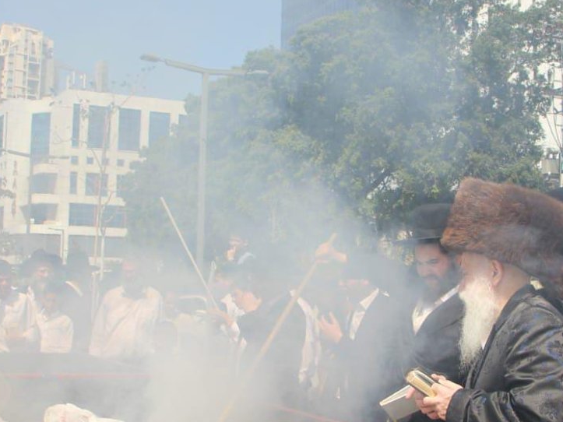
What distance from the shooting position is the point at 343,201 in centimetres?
680

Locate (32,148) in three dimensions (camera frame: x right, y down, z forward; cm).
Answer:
(-671, -168, 1881)

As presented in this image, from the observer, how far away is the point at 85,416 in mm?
2767

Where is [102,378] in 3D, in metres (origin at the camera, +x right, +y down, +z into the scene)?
(-0.96, 0.89, 3.70)

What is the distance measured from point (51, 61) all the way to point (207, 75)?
5500 mm

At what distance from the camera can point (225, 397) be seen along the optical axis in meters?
3.58

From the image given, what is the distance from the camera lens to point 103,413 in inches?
143

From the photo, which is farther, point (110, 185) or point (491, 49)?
point (110, 185)

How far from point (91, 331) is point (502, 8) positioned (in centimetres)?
1317

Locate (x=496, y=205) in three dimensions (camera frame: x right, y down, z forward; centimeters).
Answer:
(67, -2, 218)

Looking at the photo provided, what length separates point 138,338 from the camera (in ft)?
19.3

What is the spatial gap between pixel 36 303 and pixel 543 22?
19.4 metres

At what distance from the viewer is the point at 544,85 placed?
1852cm

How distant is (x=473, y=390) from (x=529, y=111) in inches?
680

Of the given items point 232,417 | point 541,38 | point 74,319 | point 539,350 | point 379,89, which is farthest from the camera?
point 541,38

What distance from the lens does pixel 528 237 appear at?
7.16 feet

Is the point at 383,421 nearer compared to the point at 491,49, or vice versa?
the point at 383,421

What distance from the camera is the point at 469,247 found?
7.28 ft

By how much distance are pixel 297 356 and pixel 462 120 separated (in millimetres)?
9990

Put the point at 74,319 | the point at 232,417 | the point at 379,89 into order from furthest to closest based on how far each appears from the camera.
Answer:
the point at 379,89 > the point at 74,319 > the point at 232,417

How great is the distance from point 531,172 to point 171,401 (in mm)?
17344

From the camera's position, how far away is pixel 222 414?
10.2ft

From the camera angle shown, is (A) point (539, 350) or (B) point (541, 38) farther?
(B) point (541, 38)
